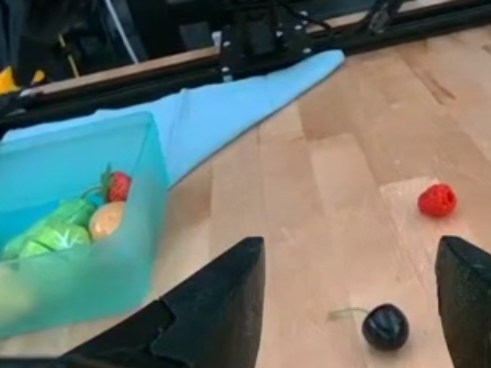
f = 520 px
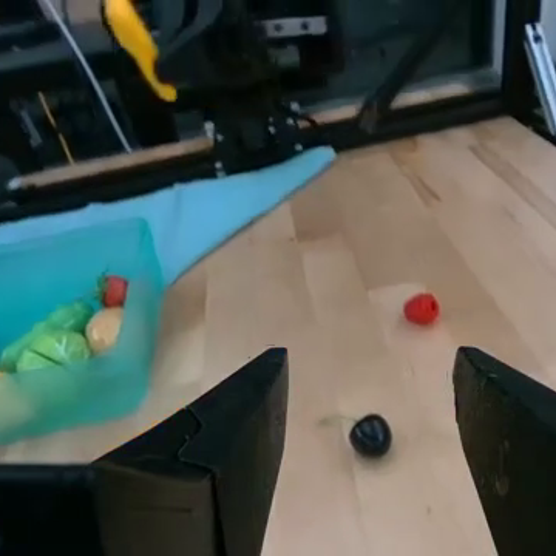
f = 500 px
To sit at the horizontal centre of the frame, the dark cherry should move left.
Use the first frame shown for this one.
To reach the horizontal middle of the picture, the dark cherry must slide left.
